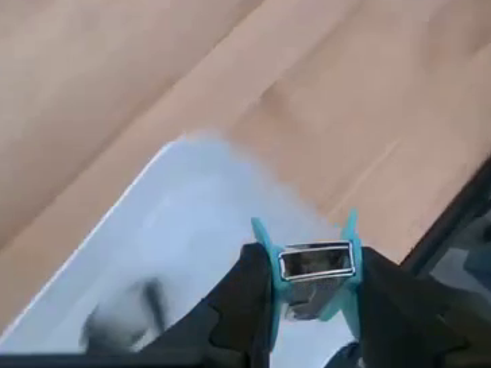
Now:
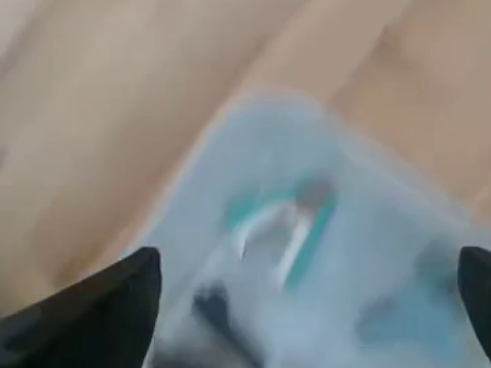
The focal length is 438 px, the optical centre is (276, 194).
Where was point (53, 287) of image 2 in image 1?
out of view
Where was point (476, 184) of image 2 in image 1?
[330, 201]
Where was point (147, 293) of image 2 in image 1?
on the gripper
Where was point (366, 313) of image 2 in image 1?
hidden
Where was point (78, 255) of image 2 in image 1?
out of view
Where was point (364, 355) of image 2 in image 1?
hidden
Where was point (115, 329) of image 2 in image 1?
on the gripper
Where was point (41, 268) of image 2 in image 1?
out of view
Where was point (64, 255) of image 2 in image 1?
out of view
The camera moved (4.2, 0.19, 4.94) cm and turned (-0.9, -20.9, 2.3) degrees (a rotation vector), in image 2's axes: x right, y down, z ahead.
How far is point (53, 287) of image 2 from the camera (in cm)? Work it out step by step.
In image 1: out of view, so can't triangulate
Estimated depth ≈ 26.5 cm
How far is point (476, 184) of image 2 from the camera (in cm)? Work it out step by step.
In image 1: (330, 201)
Lens distortion: small
Without the rotation = (330, 201) rotated by (0.9, 20.9, -2.3) degrees = (508, 189)
Shift in x = 508 - 476 = 32 px
Pixels from centre = 508 - 276 = 232 px
Depth = (focal length · move right - pixels from centre · move ahead) / shift = (438 · 4.2 - 232 · 4.94) / 32 = (1839.6 - 1146.08) / 32 = 693.52 / 32 = 21.7 cm
